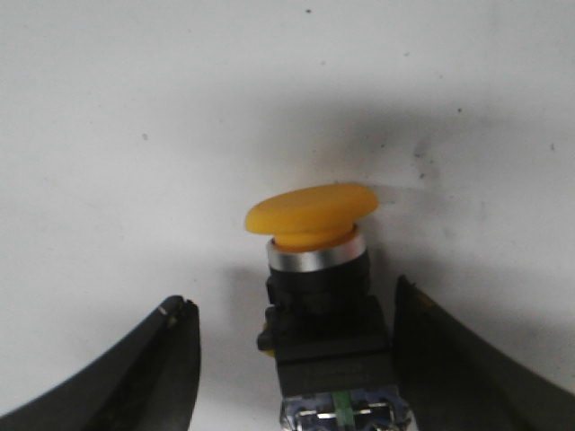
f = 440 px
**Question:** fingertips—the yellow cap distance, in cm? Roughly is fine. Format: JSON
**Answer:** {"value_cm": 3}

